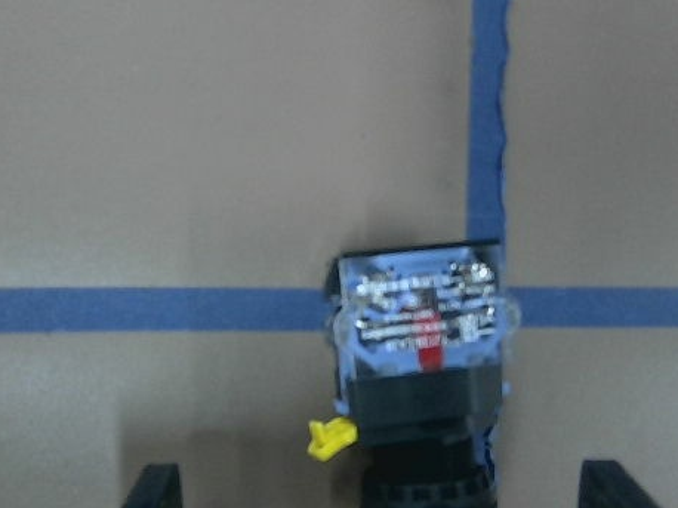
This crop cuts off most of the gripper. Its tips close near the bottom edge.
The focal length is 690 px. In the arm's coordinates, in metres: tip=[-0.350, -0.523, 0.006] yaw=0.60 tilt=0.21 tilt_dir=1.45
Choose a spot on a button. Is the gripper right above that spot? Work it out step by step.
Button: pixel (428, 439)
Going straight down, the gripper lands at: (378, 485)
Offset right in the picture ~ 0.007 m
Offset up in the picture ~ 0.015 m
Picture right, in the arm's axes = (cos(yaw), sin(yaw)) = (cos(0.60), sin(0.60)) = (0.825, 0.565)
Picture up, in the arm's axes = (-sin(yaw), cos(yaw)) = (-0.565, 0.825)
Move = offset right * picture right + offset up * picture up = 0.007 * (0.825, 0.565) + 0.015 * (-0.565, 0.825) = (-0.003, 0.016) m
New position = tip + move = (-0.350, -0.523) + (-0.003, 0.016) = (-0.353, -0.507) m
Length of the move = sqrt((-0.003)**2 + 0.016**2) = 0.016 m
Lined up (within 0.02 m)? 0.016 < 0.02, so yes
